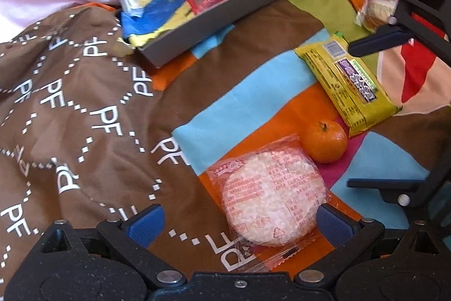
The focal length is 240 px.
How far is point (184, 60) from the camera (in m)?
0.262
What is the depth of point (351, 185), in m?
0.159
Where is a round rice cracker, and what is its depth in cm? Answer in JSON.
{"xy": [273, 197], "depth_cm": 15.8}
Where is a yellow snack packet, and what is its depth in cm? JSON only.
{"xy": [359, 98], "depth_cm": 19.3}
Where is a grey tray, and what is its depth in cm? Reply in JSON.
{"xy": [161, 49], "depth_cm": 23.3}
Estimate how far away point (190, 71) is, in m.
0.255
